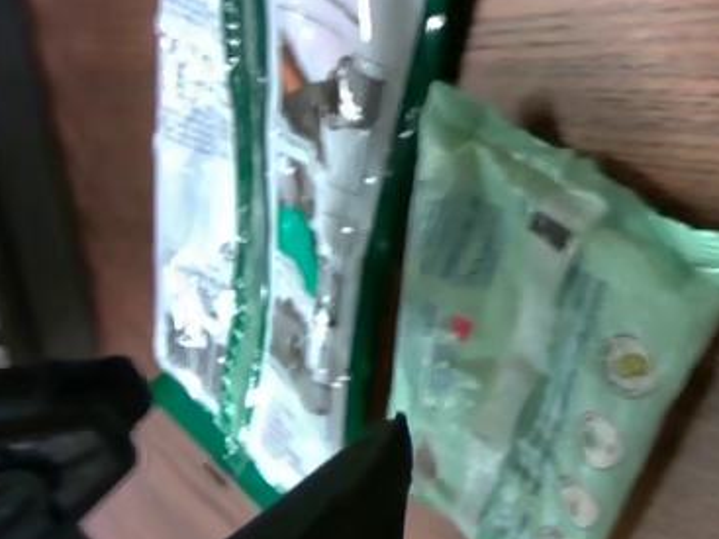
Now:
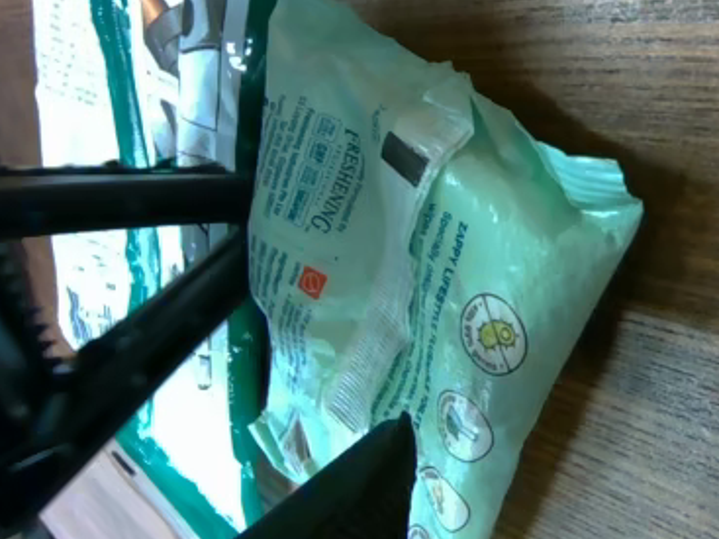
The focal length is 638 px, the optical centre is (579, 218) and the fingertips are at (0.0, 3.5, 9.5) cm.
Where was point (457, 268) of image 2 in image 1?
[596, 316]
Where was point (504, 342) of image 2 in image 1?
[637, 372]
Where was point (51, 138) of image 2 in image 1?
[166, 184]
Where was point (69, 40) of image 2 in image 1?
[191, 96]
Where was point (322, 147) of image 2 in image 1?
[471, 220]
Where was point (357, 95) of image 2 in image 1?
[502, 178]
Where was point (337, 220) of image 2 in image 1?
[483, 277]
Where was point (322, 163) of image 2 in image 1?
[470, 232]
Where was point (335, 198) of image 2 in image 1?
[481, 260]
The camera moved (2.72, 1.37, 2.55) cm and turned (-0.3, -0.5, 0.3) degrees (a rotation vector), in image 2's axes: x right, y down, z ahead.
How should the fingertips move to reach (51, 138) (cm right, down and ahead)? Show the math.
In image 1: (166, 184)
Lens distortion: small
Corrected for the turn = (166, 184) rotated by (0.3, 0.5, -0.3) degrees = (174, 183)
Disparity in x = 174 − 51 = 123 px
Pixels from centre = 174 − 579 = -405 px
Depth = (focal length × move right − pixels from centre × move ahead) / disparity = (638 × 2.72 − (-405) × 2.55) / 123 = (1735.36 − (-1032.75)) / 123 = 2768.11 / 123 = 22.5 cm
Right of the camera ≈ -18.9 cm
Down from the camera ≈ -2.9 cm
Offset = (right, down, depth) − fingertips = (-18.9, -2.9, 22.5) − (0.0, 3.5, 9.5) = (-18.9, -6.4, 13.0) cm
Between the fingers? no
